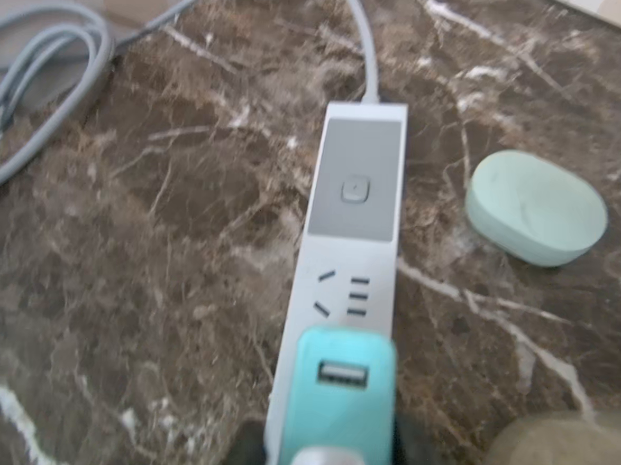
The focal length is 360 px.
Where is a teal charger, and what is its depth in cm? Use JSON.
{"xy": [341, 398], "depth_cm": 8.9}
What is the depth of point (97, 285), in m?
0.197
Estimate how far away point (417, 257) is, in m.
0.183
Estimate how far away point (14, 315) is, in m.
0.195
